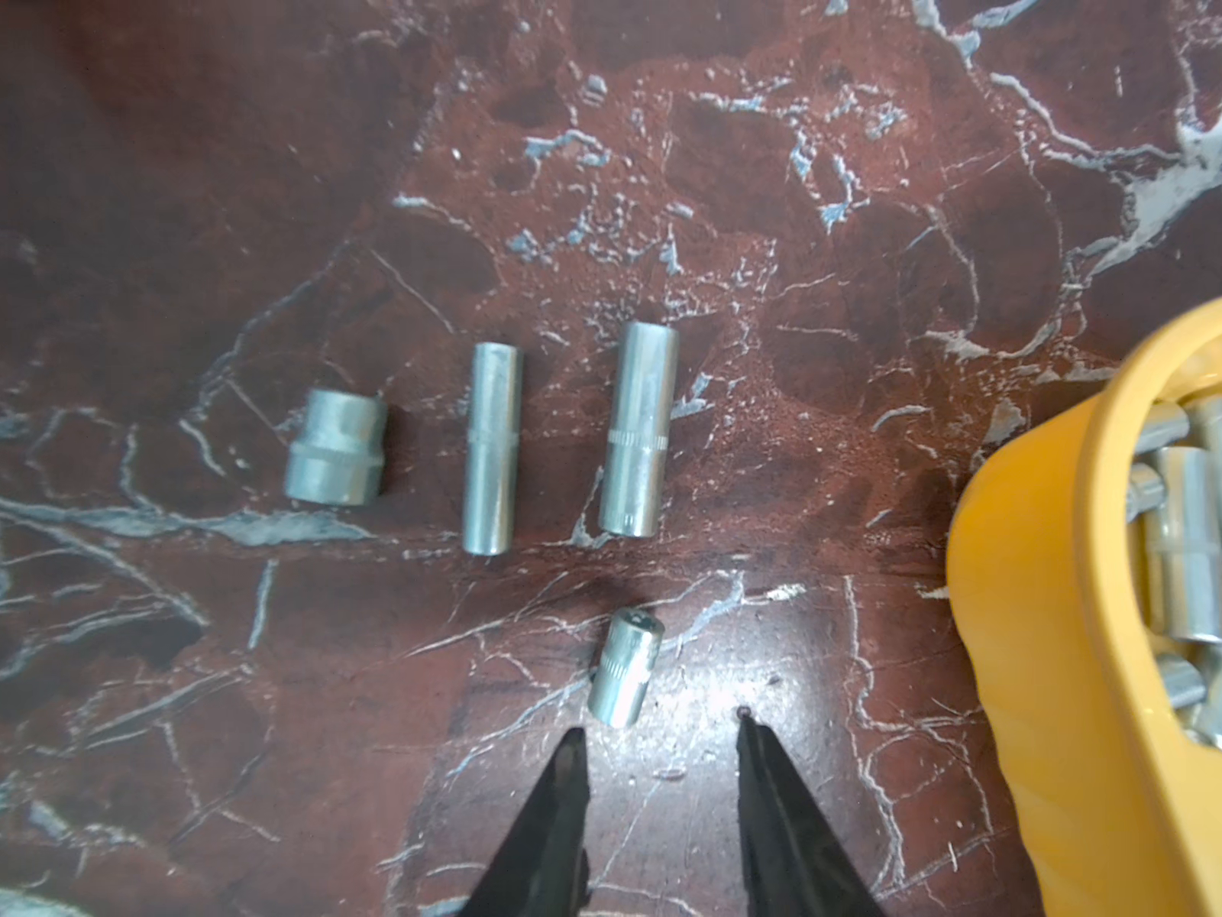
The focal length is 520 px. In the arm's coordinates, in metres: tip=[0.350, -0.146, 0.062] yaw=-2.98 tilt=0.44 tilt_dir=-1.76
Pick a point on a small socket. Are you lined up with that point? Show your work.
Small socket: pixel (625, 672)
Spot straight below the gripper: (646, 667)
Error right in the image ≈ -0.005 m
Error up in the image ≈ -0.001 m
Image right, in the arm's axes = (cos(yaw), sin(yaw)) = (cos(-2.98), sin(-2.98)) = (-0.987, -0.161)
Image up, in the arm's axes = (-sin(yaw), cos(yaw)) = (0.161, -0.987)
Move = error right × image right + error up × image up = -0.005 × (-0.987, -0.161) + (-0.001) × (0.161, -0.987) = (0.005, 0.002) m
New position = tip + move = (0.350, -0.146) + (0.005, 0.002) = (0.355, -0.144) m
Length of the move = √(0.005² + 0.002²) = 0.005 m
Lined up (within 0.02 m)? 0.005 < 0.02, so yes
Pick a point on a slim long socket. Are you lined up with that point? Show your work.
Slim long socket: pixel (491, 450)
Spot straight below the gripper: (646, 667)
Error right in the image ≈ -0.036 m
Error up in the image ≈ 0.051 m
Image right, in the arm's axes = (cos(yaw), sin(yaw)) = (cos(-2.98), sin(-2.98)) = (-0.987, -0.161)
Image up, in the arm's axes = (-sin(yaw), cos(yaw)) = (0.161, -0.987)
Move = error right × image right + error up × image up = -0.036 × (-0.987, -0.161) + 0.051 × (0.161, -0.987) = (0.044, -0.045) m
New position = tip + move = (0.350, -0.146) + (0.044, -0.045) = (0.394, -0.191) m
Length of the move = √(0.044² + (-0.045)²) = 0.063 m
Lined up (within 0.02 m)? 0.063 ≥ 0.02, so no
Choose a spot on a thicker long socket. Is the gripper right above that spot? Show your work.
Thicker long socket: pixel (638, 430)
Spot straight below the gripper: (646, 667)
Error right in the image ≈ -0.002 m
Error up in the image ≈ 0.055 m
Image right, in the arm's axes = (cos(yaw), sin(yaw)) = (cos(-2.98), sin(-2.98)) = (-0.987, -0.161)
Image up, in the arm's axes = (-sin(yaw), cos(yaw)) = (0.161, -0.987)
Move = error right × image right + error up × image up = -0.002 × (-0.987, -0.161) + 0.055 × (0.161, -0.987) = (0.011, -0.054) m
New position = tip + move = (0.350, -0.146) + (0.011, -0.054) = (0.361, -0.200) m
Length of the move = √(0.011² + (-0.054)²) = 0.055 m
Lined up (within 0.02 m)? 0.055 ≥ 0.02, so no
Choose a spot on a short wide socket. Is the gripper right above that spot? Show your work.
Short wide socket: pixel (336, 458)
Spot straight below the gripper: (646, 667)
Error right in the image ≈ -0.068 m
Error up in the image ≈ 0.050 m
Image right, in the arm's axes = (cos(yaw), sin(yaw)) = (cos(-2.98), sin(-2.98)) = (-0.987, -0.161)
Image up, in the arm's axes = (-sin(yaw), cos(yaw)) = (0.161, -0.987)
Move = error right × image right + error up × image up = -0.068 × (-0.987, -0.161) + 0.050 × (0.161, -0.987) = (0.075, -0.038) m
New position = tip + move = (0.350, -0.146) + (0.075, -0.038) = (0.425, -0.184) m
Length of the move = √(0.075² + (-0.038)²) = 0.084 m
Lined up (within 0.02 m)? 0.084 ≥ 0.02, so no
